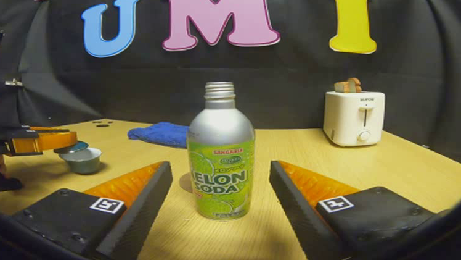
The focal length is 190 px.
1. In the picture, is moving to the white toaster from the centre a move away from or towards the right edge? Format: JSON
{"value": "towards"}
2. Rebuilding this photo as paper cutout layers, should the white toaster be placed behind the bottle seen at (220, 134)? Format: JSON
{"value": "yes"}
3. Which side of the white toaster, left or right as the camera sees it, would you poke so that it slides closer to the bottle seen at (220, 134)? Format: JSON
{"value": "right"}
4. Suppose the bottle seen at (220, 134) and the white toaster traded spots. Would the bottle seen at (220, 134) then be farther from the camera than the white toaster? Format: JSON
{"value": "yes"}
